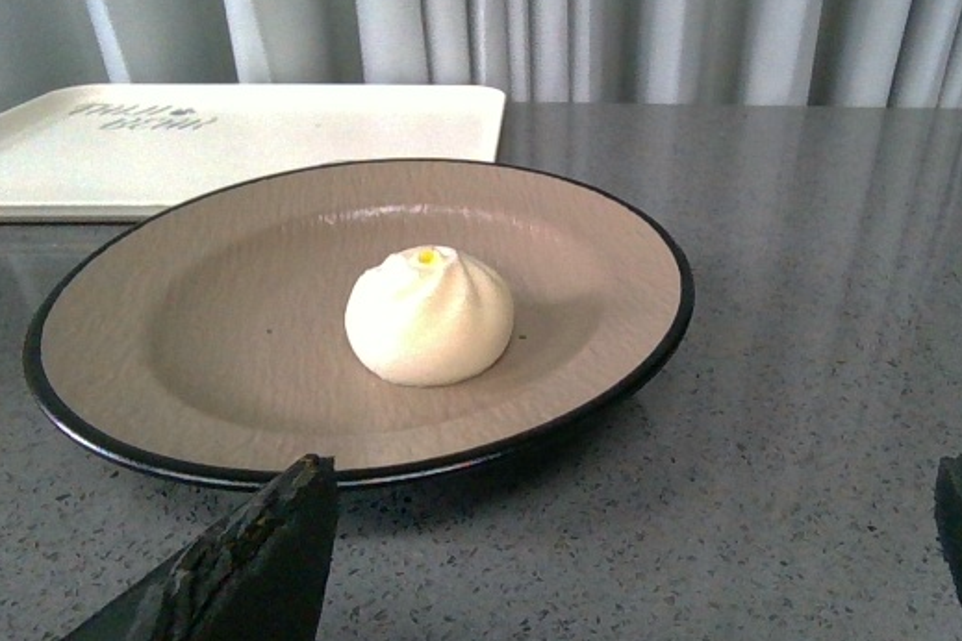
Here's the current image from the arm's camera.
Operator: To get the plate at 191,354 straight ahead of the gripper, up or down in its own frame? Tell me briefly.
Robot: It's down in the gripper's frame.
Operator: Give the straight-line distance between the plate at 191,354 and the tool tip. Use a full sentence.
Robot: The Euclidean distance from the gripper fingertips to the plate at 191,354 is 0.205 metres.
